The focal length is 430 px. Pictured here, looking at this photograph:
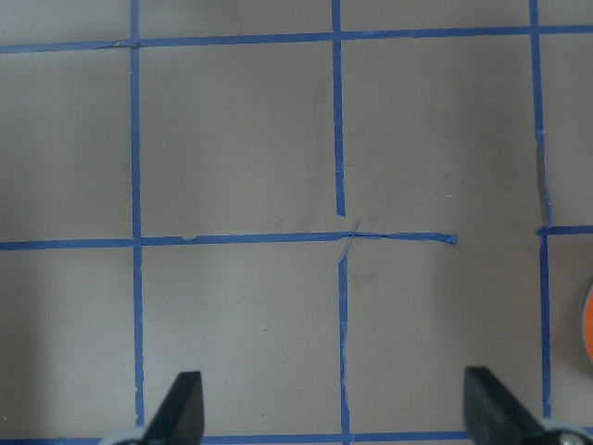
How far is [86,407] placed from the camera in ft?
1.679

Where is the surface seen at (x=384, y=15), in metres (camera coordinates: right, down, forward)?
(0.103, -0.248, 0.510)

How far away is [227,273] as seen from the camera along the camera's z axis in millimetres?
511

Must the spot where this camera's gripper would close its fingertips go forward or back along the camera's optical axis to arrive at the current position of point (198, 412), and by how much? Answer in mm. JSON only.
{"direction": "back", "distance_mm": 19}

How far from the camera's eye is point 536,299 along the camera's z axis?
50.5cm

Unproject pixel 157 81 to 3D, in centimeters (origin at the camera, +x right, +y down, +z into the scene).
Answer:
(-16.8, -17.1, 51.4)

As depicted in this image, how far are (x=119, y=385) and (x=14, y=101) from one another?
36.4 centimetres

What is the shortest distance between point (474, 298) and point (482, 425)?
406 mm

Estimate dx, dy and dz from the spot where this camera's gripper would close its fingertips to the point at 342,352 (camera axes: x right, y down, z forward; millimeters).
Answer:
(40, 94, 348)

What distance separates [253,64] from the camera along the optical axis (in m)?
0.512

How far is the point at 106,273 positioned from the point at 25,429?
0.695 feet

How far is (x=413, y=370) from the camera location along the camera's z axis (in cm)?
50.6

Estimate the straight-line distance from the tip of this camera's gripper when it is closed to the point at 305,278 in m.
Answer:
0.349

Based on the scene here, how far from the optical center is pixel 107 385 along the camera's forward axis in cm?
51.2

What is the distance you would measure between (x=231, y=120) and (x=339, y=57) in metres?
0.149

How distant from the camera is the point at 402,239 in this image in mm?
508

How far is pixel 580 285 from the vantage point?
50.4 centimetres

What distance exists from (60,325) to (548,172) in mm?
608

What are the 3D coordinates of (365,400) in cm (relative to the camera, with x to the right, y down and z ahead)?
(8.0, 20.8, 50.7)

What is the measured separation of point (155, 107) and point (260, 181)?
15.4 cm

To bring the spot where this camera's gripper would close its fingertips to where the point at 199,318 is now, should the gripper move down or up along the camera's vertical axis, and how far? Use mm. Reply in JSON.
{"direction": "down", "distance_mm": 54}

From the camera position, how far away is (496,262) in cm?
50.6
